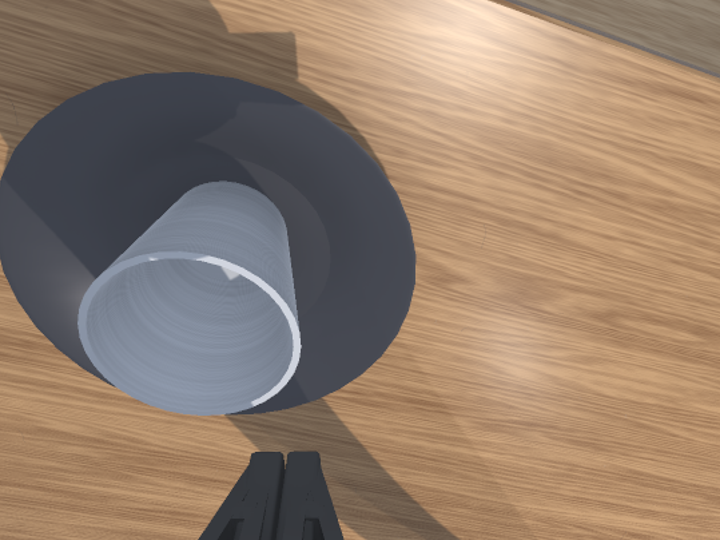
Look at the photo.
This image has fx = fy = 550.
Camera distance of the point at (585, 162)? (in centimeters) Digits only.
27.4
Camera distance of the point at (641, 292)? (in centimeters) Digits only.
32.2
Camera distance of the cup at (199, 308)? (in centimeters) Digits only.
28.3
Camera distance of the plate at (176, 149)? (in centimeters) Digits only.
26.0
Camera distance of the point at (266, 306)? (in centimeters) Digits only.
27.8
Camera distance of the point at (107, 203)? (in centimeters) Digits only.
27.7
